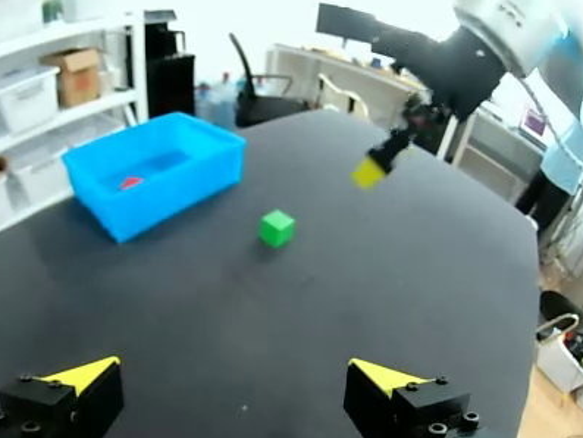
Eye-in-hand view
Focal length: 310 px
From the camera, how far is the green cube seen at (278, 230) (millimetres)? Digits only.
368
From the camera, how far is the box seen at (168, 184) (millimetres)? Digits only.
360
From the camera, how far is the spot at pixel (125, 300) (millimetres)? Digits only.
277
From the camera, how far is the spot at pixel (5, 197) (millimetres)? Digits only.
957
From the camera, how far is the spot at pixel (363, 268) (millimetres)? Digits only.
387
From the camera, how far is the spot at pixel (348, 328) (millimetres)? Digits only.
309
